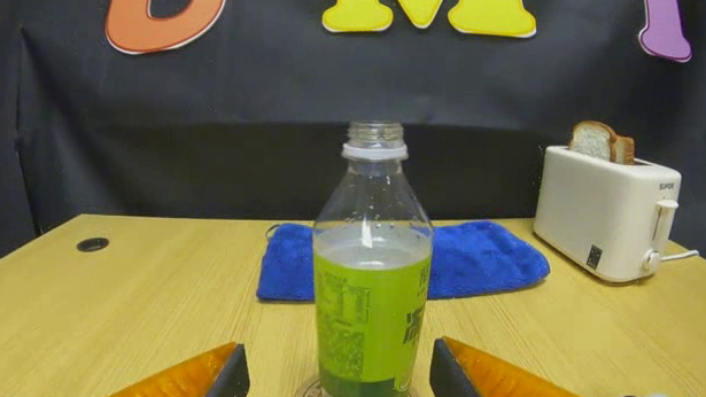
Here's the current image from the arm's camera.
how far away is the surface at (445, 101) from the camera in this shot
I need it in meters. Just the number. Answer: 0.503
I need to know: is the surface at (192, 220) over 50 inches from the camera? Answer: No
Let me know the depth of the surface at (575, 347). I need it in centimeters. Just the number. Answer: 25.2
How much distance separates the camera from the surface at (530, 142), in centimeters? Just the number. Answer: 51.6
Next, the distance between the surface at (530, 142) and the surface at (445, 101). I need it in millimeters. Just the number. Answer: 154
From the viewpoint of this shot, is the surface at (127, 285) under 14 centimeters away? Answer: No
